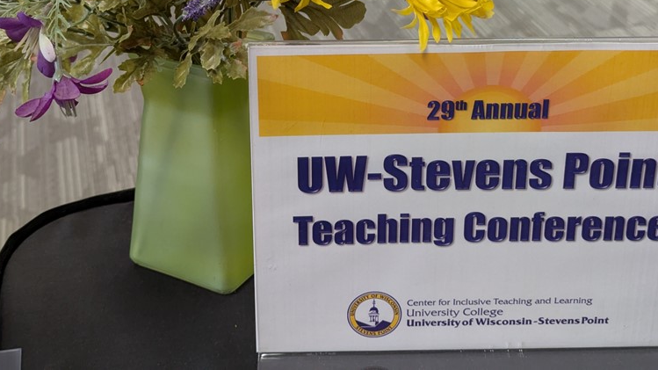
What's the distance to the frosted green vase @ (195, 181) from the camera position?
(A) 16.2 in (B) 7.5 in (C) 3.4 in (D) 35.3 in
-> (D)
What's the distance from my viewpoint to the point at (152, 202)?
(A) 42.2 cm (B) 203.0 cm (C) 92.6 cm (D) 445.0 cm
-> (C)
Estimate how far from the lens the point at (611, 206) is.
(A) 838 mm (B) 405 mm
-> (A)
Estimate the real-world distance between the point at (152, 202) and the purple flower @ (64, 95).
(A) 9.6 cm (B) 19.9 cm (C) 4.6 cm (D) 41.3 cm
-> (B)
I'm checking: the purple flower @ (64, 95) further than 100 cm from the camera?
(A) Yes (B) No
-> (B)
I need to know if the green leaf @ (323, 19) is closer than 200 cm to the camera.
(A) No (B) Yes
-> (B)
